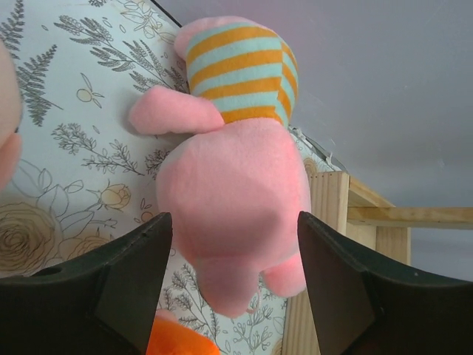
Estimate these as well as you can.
In the gripper's forward direction, the gap from the tips to the striped shirt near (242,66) measures 4 inches.
